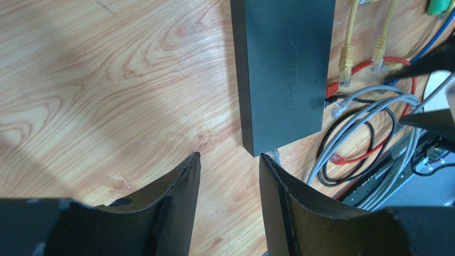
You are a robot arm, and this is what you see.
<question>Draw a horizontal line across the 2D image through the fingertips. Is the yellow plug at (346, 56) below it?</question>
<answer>No.</answer>
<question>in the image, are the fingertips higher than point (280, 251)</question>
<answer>Yes.</answer>
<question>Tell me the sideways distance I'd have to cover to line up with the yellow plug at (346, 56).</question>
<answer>Maybe 5.0 in to the right.</answer>
